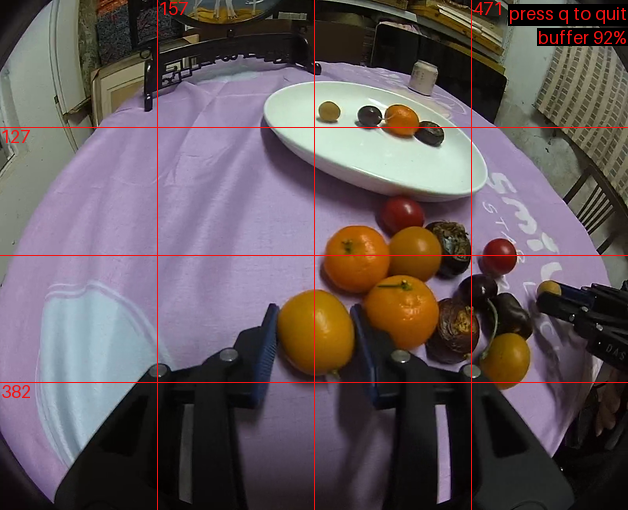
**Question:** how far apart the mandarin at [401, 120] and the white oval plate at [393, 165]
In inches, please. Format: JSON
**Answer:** {"value_in": 3}

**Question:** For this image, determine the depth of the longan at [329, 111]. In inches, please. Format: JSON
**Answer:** {"value_in": 10}

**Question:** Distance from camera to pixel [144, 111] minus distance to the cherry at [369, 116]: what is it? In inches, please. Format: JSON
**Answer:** {"value_in": 2}

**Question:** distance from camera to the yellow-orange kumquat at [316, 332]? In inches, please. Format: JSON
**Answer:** {"value_in": 4}

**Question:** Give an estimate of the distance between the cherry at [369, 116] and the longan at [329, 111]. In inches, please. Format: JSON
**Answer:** {"value_in": 2}

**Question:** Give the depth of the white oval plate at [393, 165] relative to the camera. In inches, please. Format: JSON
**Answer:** {"value_in": 9}

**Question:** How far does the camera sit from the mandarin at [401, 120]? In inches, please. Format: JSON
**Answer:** {"value_in": 10}

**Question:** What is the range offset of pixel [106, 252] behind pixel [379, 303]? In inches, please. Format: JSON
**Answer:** {"value_in": 1}

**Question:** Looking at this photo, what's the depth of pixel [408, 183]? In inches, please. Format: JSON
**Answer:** {"value_in": 6}

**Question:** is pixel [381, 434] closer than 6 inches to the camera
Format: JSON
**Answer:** {"value": true}

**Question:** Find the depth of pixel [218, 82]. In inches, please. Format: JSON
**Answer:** {"value_in": 15}

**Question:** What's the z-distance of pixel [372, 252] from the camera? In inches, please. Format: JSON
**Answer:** {"value_in": 5}

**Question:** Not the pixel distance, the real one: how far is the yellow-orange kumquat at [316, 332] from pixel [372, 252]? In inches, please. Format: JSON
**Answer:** {"value_in": 2}

